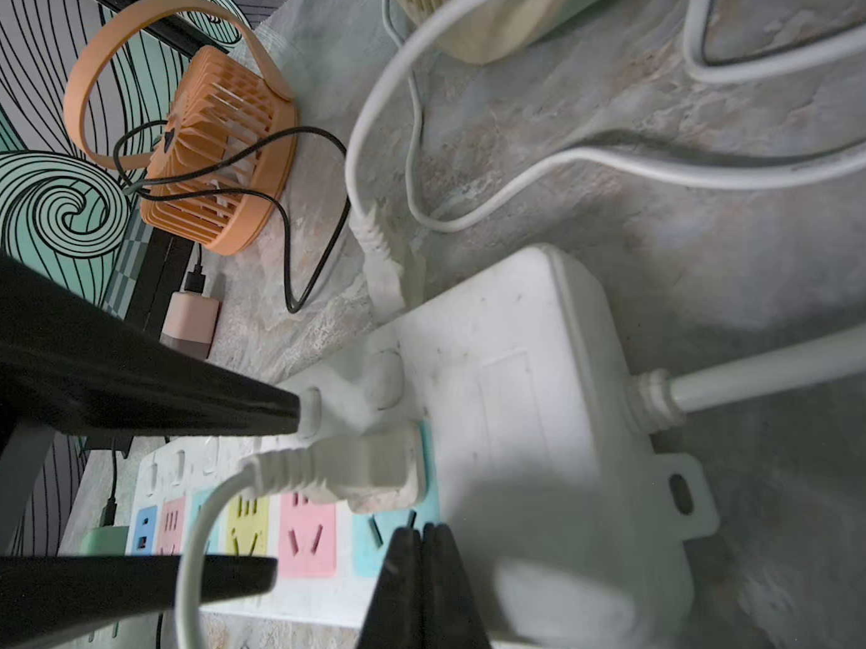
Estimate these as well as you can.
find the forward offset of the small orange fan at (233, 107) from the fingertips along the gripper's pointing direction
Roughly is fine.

~24 cm

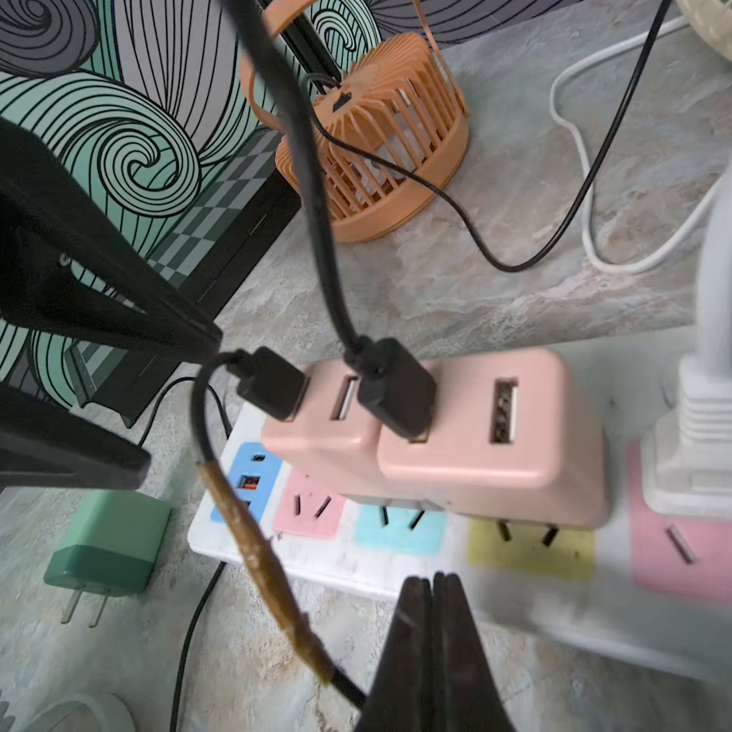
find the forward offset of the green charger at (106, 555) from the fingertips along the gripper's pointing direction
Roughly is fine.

~9 cm

